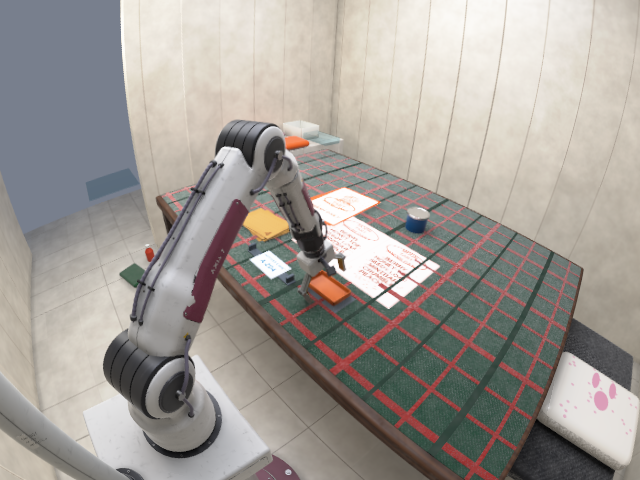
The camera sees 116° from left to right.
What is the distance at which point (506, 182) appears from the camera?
199.6 cm

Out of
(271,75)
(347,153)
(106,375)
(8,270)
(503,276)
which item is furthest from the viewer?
(347,153)

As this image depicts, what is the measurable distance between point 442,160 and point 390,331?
186.4cm

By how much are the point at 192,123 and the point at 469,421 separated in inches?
94.13

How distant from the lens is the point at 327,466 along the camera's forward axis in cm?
114.9

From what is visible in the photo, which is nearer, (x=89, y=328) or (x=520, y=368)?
(x=520, y=368)

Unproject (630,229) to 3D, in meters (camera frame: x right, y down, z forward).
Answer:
(2.012, -0.068, 1.354)

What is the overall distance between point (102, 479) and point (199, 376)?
0.319 meters

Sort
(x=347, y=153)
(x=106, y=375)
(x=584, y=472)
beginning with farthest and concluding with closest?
(x=347, y=153)
(x=584, y=472)
(x=106, y=375)

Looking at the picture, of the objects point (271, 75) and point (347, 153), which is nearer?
point (271, 75)

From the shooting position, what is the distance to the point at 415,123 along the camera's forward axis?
2.398m

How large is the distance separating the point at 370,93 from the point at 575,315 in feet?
8.302

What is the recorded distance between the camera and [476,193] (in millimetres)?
2218

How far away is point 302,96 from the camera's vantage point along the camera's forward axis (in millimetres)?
2697

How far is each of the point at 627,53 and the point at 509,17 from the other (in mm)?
826

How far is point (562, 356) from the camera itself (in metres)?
0.926

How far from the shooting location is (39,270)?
6.619 feet

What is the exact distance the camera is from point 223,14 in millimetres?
1836

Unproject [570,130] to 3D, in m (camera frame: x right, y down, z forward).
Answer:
(1.601, -0.700, 1.501)

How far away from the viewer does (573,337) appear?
108.7cm

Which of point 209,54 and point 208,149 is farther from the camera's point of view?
point 208,149

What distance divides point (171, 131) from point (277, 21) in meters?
1.235

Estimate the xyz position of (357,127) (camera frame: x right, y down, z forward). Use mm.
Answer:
(356, -1068, 2872)
